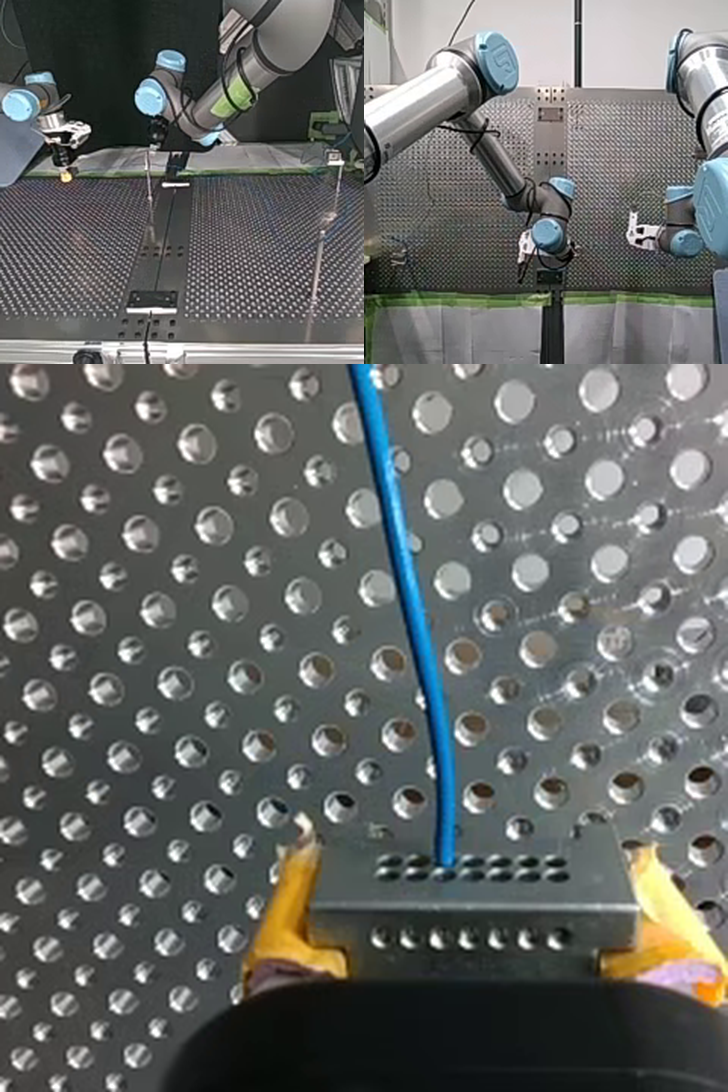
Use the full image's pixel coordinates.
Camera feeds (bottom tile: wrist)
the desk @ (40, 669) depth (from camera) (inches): 10.5
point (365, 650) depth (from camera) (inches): 9.6
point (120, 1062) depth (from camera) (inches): 12.0
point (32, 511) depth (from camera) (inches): 10.0
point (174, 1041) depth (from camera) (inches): 11.7
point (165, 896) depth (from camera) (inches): 11.1
